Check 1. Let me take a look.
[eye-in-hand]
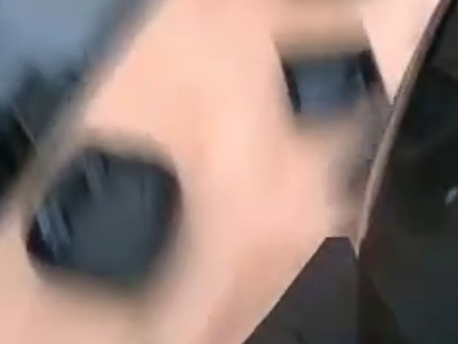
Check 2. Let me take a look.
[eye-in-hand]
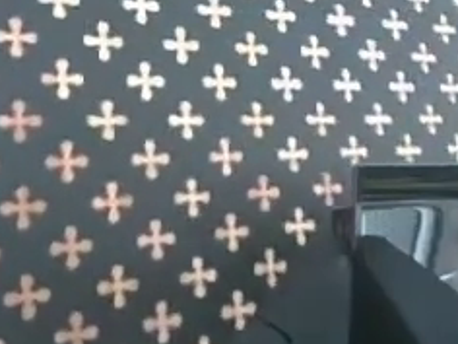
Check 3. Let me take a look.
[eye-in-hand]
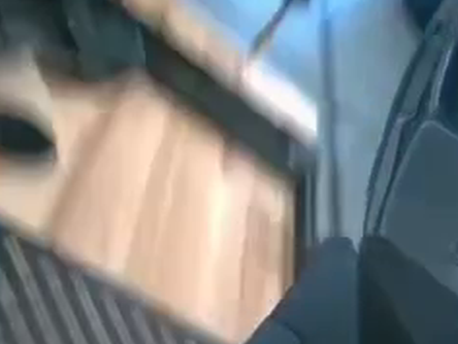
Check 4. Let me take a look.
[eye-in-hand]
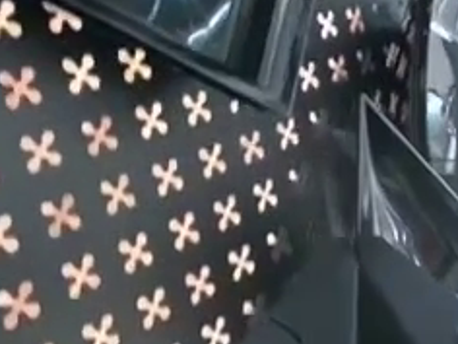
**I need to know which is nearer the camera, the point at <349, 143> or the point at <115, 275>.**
The point at <115, 275>

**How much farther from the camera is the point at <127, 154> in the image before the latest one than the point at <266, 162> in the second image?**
16.8 inches

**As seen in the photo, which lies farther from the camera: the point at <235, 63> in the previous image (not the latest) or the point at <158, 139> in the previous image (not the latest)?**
The point at <235, 63> in the previous image (not the latest)

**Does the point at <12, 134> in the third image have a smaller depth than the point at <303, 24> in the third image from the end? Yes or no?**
No

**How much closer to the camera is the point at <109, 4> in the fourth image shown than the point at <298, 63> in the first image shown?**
12.3 inches

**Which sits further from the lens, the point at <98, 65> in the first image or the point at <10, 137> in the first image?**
The point at <98, 65> in the first image

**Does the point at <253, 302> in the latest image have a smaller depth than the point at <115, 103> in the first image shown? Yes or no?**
Yes

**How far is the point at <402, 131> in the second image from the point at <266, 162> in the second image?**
Around 1.5 inches

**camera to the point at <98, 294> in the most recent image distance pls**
Around 4.5 inches

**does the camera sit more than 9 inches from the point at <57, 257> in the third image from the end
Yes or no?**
No

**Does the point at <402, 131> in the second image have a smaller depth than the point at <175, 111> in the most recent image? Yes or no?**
No

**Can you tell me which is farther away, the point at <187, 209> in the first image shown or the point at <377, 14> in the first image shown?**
The point at <377, 14> in the first image shown

